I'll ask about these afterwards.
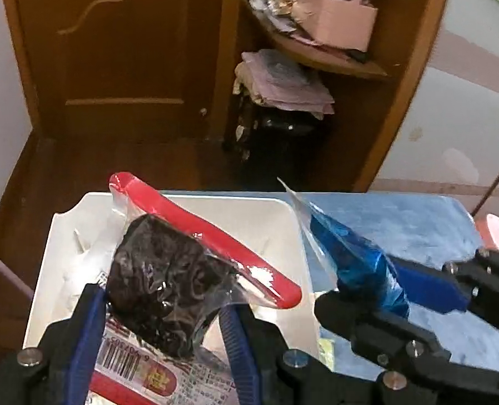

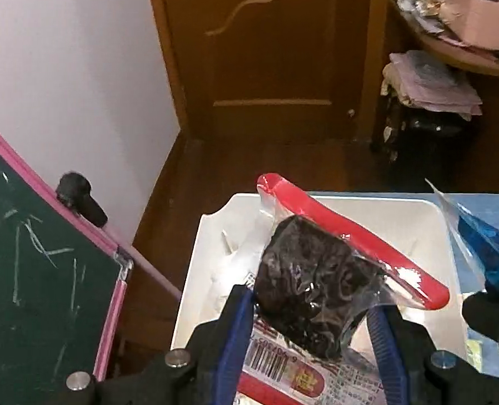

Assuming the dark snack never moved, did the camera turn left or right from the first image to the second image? left
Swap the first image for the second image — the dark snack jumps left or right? right
